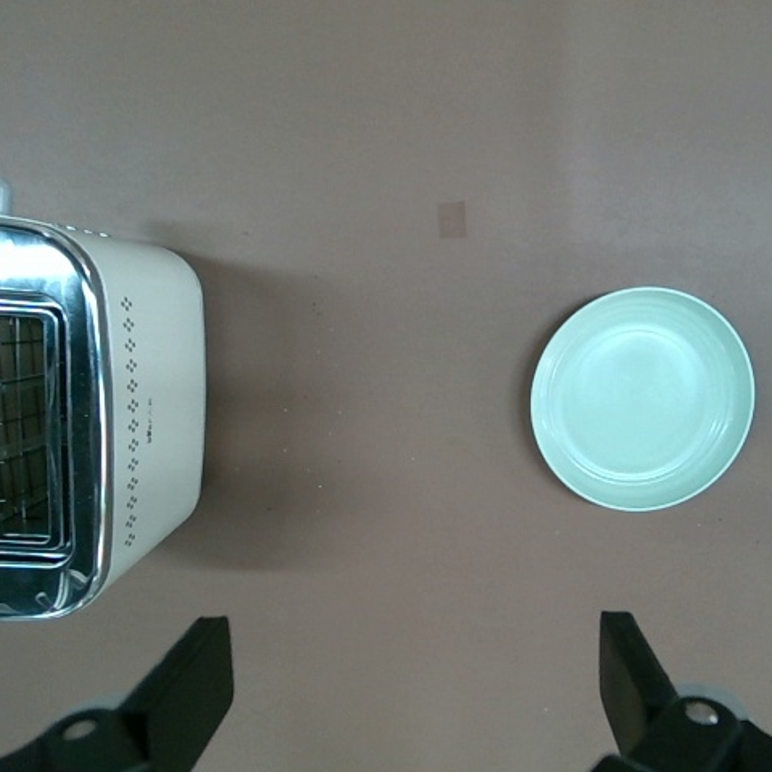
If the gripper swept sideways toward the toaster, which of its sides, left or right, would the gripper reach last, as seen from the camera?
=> left
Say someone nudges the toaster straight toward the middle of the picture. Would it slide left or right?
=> right
